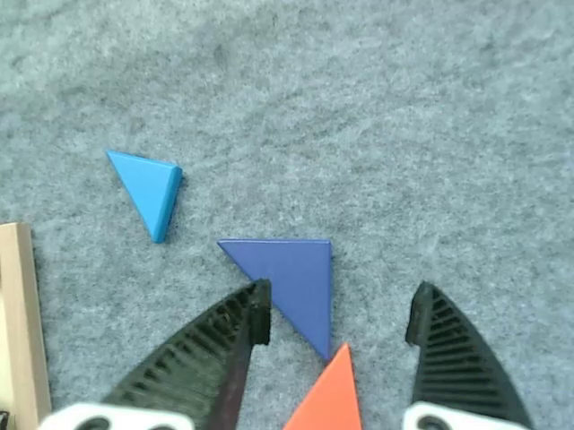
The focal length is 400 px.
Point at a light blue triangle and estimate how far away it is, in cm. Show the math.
Location: (150, 181)
Opposite edges: (131, 198), (182, 171)
Size in the image = √((182 − 131)² + (198 − 171)²) = 58 px
Actual size ≈ 2.4 cm
Depth = focal length × actual size ÷ size in the image = 400 × 2.4 ÷ 58 = 16.6 cm
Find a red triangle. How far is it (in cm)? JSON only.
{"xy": [329, 407], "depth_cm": 15.4}
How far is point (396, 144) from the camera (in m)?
0.17
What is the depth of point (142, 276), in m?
0.18
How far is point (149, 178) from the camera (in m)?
0.17
